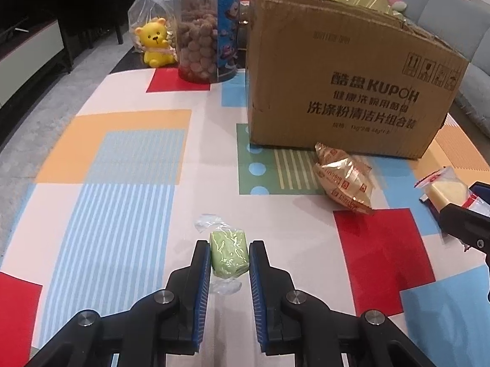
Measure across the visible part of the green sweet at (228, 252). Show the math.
Real size ≈ 2.3 cm
Endpoints: (226, 229), (232, 277)
Size in the image = √((232 − 226)² + (277 − 229)²) = 48 px
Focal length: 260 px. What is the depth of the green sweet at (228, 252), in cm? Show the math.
Depth = focal length × real size / size in the image = 260 × 2.3 / 48 = 12.5 cm
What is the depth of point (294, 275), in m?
0.185
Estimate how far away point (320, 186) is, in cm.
24.4
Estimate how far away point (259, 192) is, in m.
0.237
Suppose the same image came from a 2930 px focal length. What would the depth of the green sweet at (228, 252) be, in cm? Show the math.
Depth = focal length × real size / size in the image = 2930 × 2.3 / 48 = 140.4 cm
